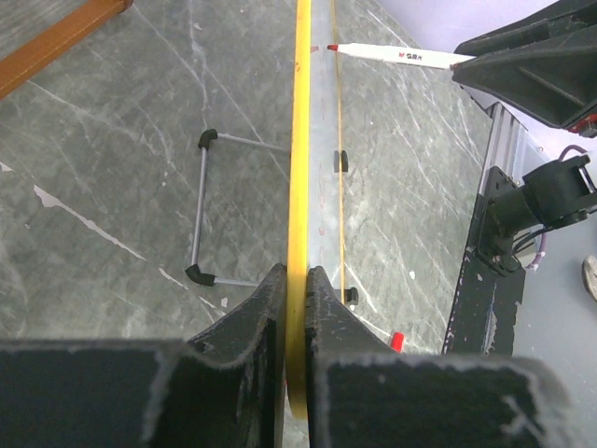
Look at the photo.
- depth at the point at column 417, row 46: 28.7 in.
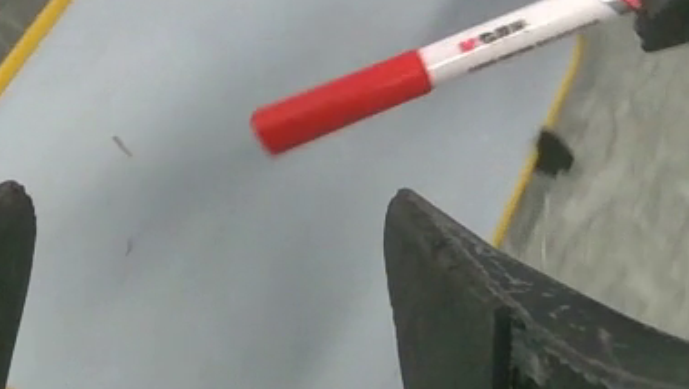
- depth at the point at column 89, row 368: 11.9 in.
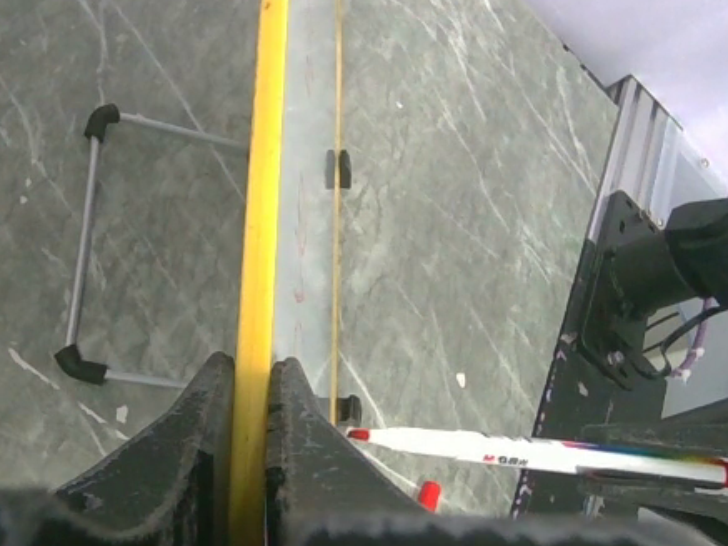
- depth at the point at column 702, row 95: 32.4 in.
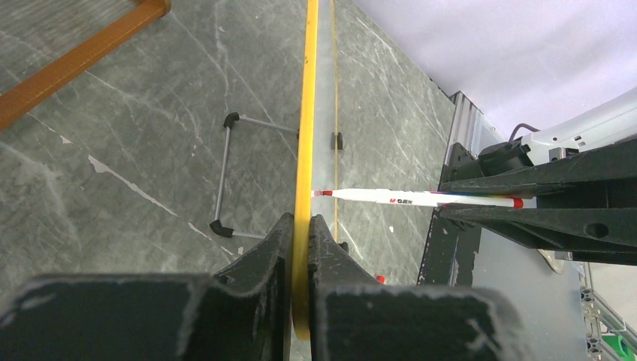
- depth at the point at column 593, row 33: 24.5 in.
